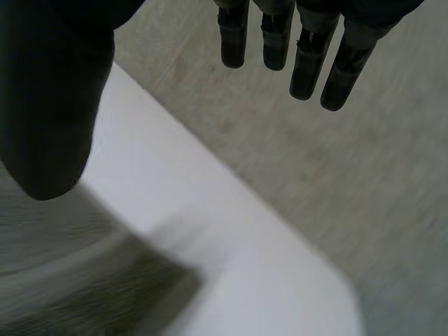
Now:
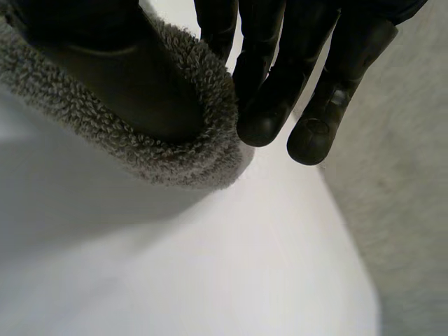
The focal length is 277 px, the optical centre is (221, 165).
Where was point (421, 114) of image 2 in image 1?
[296, 123]
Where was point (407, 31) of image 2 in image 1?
[259, 59]
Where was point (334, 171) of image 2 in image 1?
[246, 196]
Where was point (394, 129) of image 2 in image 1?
[281, 143]
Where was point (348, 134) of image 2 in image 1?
[245, 158]
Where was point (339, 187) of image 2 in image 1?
[256, 211]
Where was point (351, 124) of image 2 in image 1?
[245, 149]
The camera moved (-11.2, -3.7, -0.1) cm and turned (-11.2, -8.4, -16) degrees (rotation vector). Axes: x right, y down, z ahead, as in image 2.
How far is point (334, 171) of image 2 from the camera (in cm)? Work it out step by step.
In image 1: (246, 196)
Lens distortion: small
Without the rotation = (246, 196) rotated by (11.2, 8.4, 16) degrees = (285, 154)
Parallax in x = 285 - 334 = -49 px
Pixels from centre = 285 - 221 = 64 px
Depth = (focal length · move right - pixels from centre · move ahead) / parallax = (277 · (-11.2) - 64 · (-0.1)) / (-49) = (-3102.4 - (-6.4)) / (-49) = -3096 / (-49) = 63.2 cm
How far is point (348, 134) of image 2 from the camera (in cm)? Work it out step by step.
In image 1: (245, 158)
Lens distortion: small
Without the rotation = (245, 158) rotated by (11.2, 8.4, 16) degrees = (296, 116)
Parallax in x = 296 - 348 = -52 px
Pixels from centre = 296 - 221 = 75 px
Depth = (focal length · move right - pixels from centre · move ahead) / parallax = (277 · (-11.2) - 75 · (-0.1)) / (-52) = (-3102.4 - (-7.5)) / (-52) = -3094.9 / (-52) = 59.5 cm
